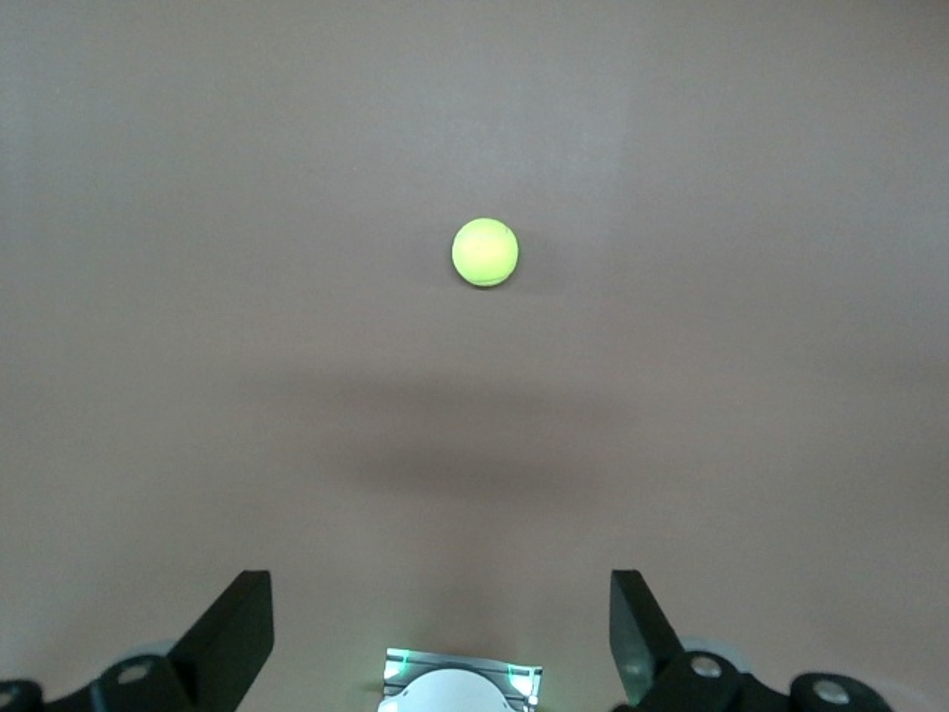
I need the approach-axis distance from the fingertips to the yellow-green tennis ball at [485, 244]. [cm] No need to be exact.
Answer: about 41 cm
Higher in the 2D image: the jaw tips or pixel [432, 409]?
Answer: pixel [432, 409]
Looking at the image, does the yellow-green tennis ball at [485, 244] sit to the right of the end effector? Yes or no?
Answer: yes
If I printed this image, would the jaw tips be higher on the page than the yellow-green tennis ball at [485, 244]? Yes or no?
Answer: no
